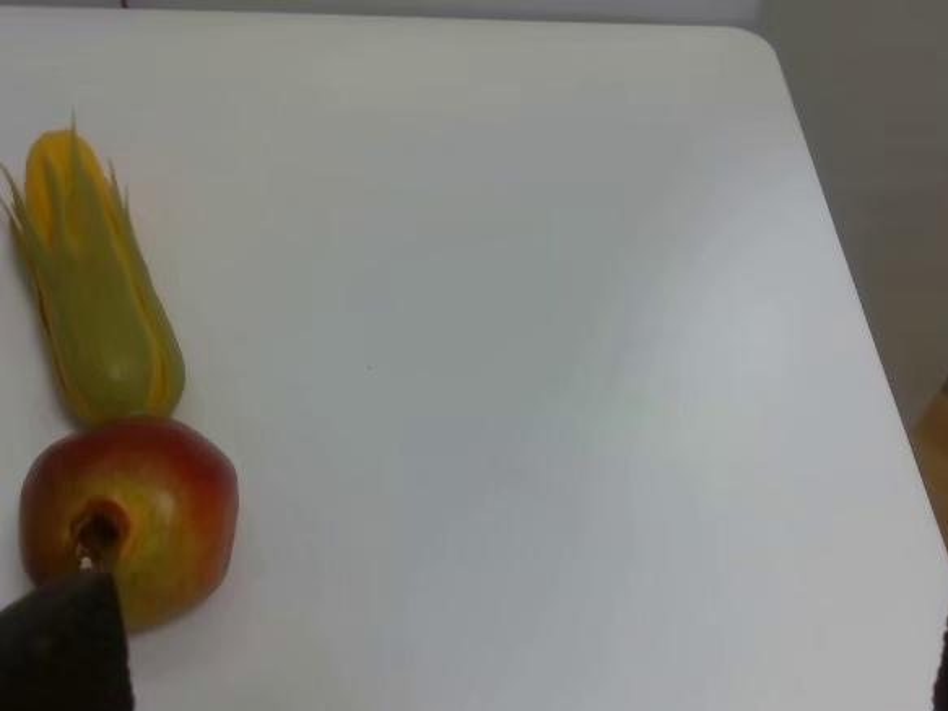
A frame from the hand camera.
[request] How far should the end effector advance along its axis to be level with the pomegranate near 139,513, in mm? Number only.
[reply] 194
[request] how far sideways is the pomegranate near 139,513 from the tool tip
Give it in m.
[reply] 0.131 left
